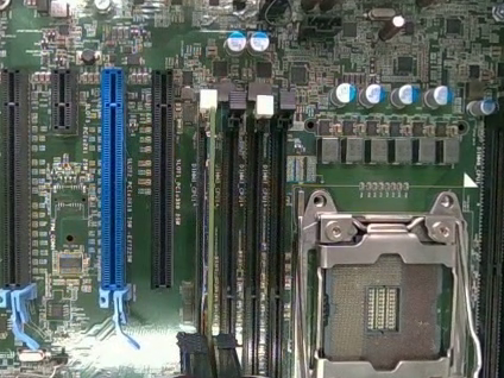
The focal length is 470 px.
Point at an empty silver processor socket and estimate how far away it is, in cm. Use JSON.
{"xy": [383, 297], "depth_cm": 20.2}
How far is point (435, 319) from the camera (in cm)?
20.3
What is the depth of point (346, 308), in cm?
20.2
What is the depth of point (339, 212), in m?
0.20
